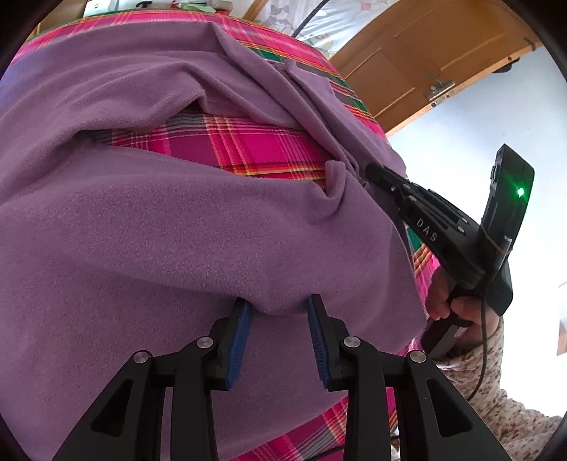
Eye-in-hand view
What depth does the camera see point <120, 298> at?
8.8 centimetres.
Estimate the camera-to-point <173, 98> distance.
10.8 centimetres.
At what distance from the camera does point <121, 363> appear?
7.9 centimetres.
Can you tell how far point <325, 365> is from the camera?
7.2 centimetres.
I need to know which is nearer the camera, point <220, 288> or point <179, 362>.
Point <179, 362>.
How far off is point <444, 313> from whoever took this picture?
15.7 centimetres.
